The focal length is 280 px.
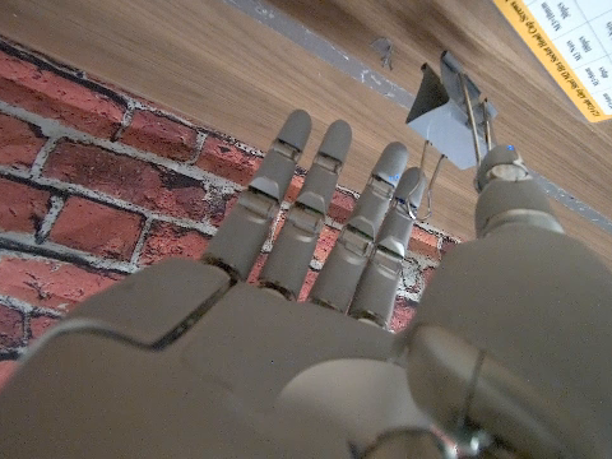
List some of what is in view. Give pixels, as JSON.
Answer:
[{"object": "paper clamp", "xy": [449, 109]}]

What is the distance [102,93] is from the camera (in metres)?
0.426

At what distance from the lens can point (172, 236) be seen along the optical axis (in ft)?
1.333

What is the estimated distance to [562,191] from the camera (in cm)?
27.2

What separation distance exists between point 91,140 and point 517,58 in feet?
1.562

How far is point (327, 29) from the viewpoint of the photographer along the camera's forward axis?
193 millimetres

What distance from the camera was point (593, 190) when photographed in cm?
25.1

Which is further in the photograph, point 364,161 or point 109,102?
point 109,102

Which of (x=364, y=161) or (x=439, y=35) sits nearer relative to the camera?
(x=439, y=35)

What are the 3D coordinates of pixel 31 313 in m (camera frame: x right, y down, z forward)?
(-0.318, 0.092, 0.373)

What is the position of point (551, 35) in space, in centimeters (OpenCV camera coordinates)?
(11.8, -8.6, 12.5)

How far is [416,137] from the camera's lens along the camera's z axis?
273 mm

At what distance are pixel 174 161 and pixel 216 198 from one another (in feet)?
0.240

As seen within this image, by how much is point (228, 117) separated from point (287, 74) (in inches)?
5.90

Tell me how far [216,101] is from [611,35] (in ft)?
1.115

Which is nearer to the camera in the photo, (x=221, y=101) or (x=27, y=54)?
(x=221, y=101)

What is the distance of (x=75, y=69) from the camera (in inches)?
16.29

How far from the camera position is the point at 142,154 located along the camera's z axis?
1.387ft
